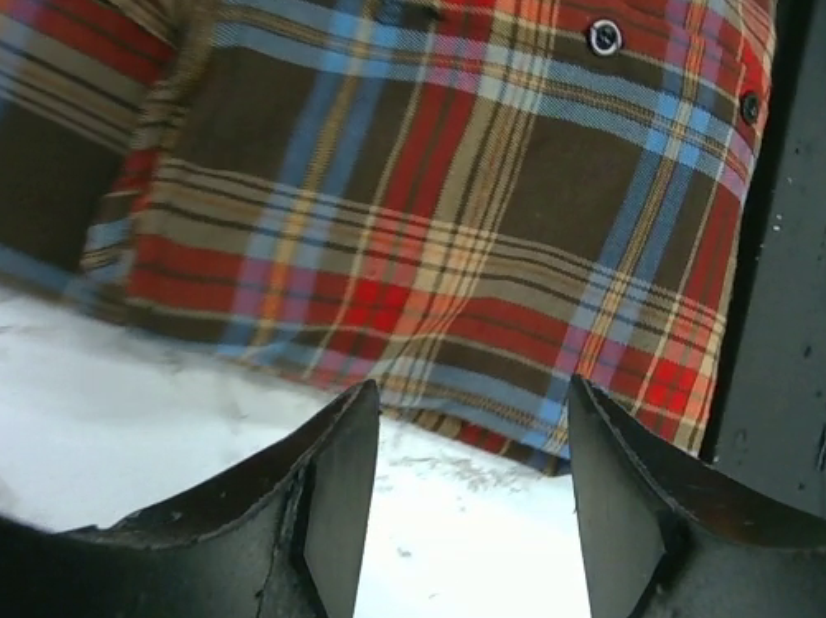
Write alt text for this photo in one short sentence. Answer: A robot gripper's two dark fingers reach toward the edge of a plaid button-up shirt lying on a white surface.
how far the shirt at pixel x=437, y=165 from gripper fingers
Reply in plain English. Answer: About 9 centimetres straight-line.
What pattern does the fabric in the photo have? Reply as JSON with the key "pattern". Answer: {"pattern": "plaid"}
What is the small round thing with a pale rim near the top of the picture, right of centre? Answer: a button
